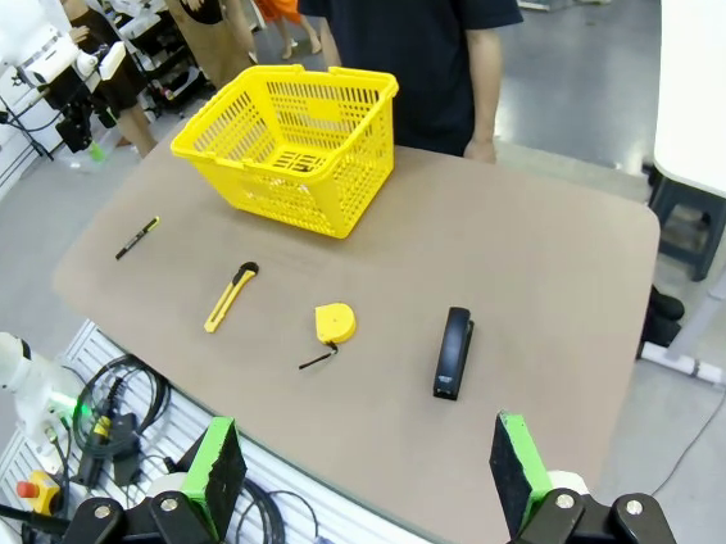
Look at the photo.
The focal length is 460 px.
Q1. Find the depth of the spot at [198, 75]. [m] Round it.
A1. about 3.02 m

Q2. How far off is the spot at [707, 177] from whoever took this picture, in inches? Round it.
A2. about 28 in

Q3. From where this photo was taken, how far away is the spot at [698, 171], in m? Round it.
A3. about 0.71 m

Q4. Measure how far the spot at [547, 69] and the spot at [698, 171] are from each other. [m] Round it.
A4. about 2.06 m

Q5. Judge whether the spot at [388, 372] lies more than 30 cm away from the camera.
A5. yes

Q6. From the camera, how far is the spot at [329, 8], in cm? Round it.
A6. about 90 cm

